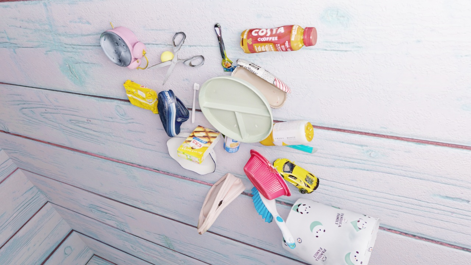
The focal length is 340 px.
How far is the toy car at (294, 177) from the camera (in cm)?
105.8
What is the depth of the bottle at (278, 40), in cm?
77.7
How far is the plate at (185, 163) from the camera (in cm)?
125.6
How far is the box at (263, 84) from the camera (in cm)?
87.0
